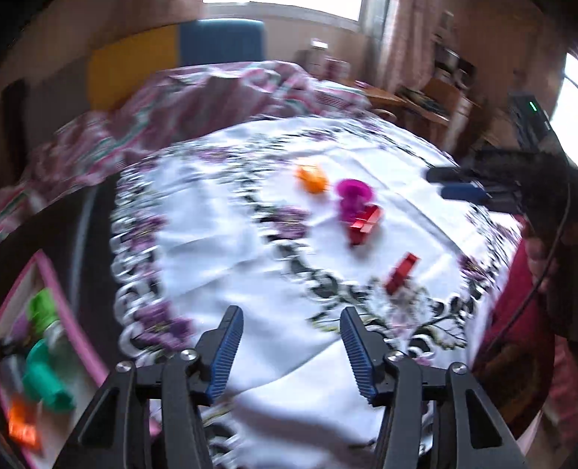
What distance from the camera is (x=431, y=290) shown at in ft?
0.750

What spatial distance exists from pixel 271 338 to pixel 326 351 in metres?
0.049

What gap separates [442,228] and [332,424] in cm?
32.6

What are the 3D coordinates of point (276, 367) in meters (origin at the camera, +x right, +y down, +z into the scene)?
(-0.011, 0.109, 0.166)

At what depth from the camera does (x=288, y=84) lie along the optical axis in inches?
20.95

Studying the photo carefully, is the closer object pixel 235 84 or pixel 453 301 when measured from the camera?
pixel 453 301

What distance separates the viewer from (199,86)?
1.665 ft

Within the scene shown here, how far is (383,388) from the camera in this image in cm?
5.9

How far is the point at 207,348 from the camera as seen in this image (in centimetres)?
7.6

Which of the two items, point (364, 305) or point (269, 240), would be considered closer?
point (364, 305)

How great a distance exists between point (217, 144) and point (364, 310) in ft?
1.285

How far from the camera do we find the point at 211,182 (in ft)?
1.084

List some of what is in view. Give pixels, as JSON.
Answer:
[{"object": "pink box", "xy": [51, 273]}]

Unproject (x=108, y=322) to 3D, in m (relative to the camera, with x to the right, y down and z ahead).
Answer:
(-0.185, 0.085, 0.166)

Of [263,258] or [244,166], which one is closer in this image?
[263,258]

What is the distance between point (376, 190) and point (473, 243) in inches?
7.83

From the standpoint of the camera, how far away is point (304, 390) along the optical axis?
14.8cm

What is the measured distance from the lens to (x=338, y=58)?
1166 mm
